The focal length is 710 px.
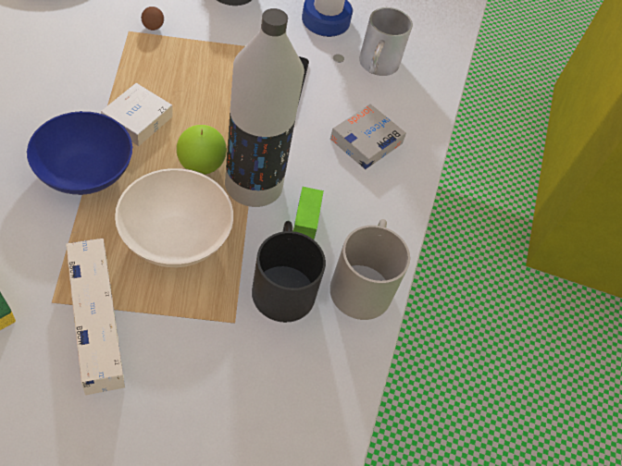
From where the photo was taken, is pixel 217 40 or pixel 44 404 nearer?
pixel 44 404

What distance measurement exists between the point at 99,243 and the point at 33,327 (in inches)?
5.31

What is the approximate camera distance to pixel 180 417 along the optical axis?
33.53 inches

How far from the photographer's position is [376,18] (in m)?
1.213

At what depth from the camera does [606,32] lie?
2.088m

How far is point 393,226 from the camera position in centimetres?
106.0

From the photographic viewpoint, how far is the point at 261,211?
1040 mm

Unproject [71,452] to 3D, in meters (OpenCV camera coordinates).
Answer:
(-0.277, 0.255, 0.809)

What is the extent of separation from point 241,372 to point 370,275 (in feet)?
0.765

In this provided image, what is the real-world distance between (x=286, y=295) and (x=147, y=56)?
53.9 cm

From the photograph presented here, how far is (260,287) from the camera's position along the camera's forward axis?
2.961ft

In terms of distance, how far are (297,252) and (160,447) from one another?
0.999 feet

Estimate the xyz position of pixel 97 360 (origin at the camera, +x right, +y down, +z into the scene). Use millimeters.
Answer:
(-254, 151, 832)

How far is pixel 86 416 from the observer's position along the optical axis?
0.835 m

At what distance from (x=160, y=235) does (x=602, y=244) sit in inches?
53.56

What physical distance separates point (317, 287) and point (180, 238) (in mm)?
218

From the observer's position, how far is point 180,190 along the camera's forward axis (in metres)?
1.007

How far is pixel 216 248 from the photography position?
3.044 ft

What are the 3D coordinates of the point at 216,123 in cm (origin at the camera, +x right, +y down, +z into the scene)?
(-15.1, -17.4, 112.2)
